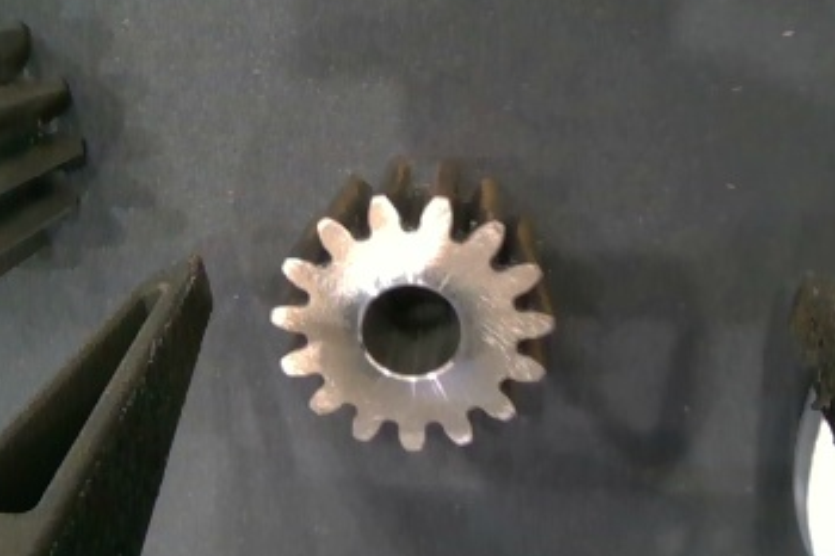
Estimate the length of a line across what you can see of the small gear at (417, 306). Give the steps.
Physical size ≈ 3.7 cm
Opposite edges: (304, 333), (541, 278)
Apparent size = √((541 − 304)² + (333 − 278)²) = 243 px
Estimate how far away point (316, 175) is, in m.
0.133
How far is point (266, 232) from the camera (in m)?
0.138
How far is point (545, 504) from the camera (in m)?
0.160
